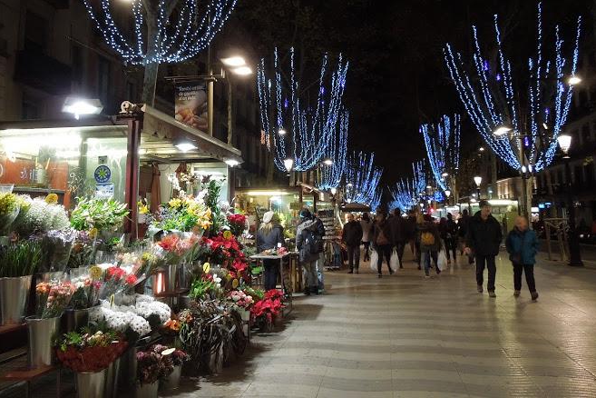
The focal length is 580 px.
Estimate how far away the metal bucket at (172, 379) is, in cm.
581.2
